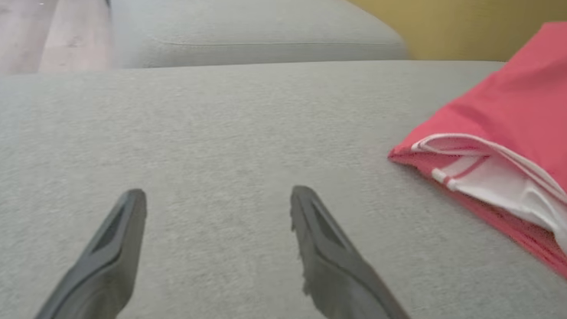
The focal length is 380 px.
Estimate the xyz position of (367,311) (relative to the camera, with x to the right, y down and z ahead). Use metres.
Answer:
(0.015, 0.028, 0.071)

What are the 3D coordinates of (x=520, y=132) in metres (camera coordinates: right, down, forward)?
(0.164, -0.019, 0.291)

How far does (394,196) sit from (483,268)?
0.221 feet

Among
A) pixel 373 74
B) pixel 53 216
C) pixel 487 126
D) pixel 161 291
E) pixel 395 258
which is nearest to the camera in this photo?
pixel 161 291

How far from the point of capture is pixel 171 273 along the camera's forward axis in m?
0.190

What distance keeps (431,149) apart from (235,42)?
448 mm

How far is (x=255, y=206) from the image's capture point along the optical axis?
0.241 metres

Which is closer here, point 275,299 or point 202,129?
point 275,299

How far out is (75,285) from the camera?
0.065 metres

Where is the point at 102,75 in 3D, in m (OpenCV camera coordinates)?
(-0.194, -0.092, 0.378)

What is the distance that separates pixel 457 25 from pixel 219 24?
1.513ft

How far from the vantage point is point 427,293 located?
22.0 cm

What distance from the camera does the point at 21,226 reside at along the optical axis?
0.626ft

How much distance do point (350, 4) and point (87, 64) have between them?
925 mm

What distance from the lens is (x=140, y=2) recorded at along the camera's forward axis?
740mm

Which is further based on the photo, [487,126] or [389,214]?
[487,126]

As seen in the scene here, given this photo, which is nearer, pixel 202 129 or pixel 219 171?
pixel 219 171

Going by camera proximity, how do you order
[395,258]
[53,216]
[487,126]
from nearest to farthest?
[53,216] < [395,258] < [487,126]

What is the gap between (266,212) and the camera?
0.239 m

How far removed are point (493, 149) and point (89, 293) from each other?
0.904 ft

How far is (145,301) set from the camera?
17.5cm

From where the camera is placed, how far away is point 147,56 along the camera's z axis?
614 mm
